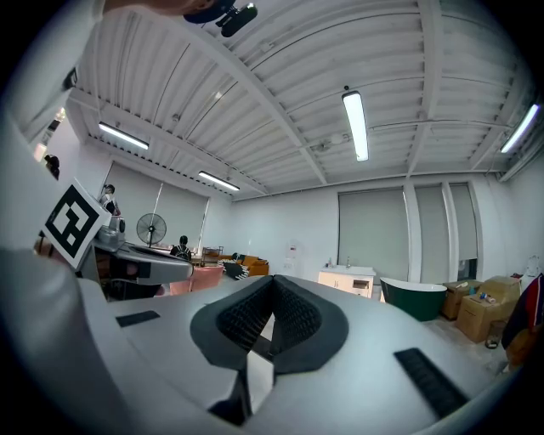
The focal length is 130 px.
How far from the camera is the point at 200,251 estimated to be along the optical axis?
4.204 meters

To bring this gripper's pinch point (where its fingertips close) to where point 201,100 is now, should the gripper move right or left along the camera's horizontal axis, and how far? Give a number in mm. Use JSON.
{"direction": "left", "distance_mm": 967}

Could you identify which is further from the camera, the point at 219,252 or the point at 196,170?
the point at 219,252

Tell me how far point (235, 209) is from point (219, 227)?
0.938 meters

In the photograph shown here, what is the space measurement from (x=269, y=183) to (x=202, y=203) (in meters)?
2.651

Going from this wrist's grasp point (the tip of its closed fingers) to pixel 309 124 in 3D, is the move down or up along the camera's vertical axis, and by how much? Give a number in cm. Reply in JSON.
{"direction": "up", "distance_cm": 134.1}

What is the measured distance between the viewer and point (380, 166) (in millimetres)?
2167

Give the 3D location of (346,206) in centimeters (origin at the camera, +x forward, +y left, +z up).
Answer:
(282.0, -173.0, 13.5)

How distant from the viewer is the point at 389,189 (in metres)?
2.296

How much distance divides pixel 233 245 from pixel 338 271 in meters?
3.673

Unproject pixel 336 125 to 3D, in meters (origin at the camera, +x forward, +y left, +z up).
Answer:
(1.552, -0.909, 1.263)

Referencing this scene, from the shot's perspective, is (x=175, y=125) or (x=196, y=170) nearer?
(x=175, y=125)

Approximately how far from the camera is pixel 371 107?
3.669ft

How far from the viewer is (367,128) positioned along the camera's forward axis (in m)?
1.366

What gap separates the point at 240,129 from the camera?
1.868 meters

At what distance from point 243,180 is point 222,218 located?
227.2cm

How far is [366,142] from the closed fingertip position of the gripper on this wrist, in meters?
2.032

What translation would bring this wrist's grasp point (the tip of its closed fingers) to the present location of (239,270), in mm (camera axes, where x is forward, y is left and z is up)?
(3187, 919, -1533)

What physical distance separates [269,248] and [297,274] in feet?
3.638

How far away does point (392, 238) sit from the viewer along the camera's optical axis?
2.074 meters

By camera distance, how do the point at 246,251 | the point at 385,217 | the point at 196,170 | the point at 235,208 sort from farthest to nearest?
the point at 235,208 → the point at 246,251 → the point at 196,170 → the point at 385,217

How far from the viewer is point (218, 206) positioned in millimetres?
4881

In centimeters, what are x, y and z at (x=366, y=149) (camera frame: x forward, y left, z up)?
(148.2, -131.9, 89.7)

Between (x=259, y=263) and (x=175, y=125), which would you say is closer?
(x=175, y=125)

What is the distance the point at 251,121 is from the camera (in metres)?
1.705

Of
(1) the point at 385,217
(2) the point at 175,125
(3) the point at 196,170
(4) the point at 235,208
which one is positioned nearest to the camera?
(2) the point at 175,125

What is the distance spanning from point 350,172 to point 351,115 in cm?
178.8
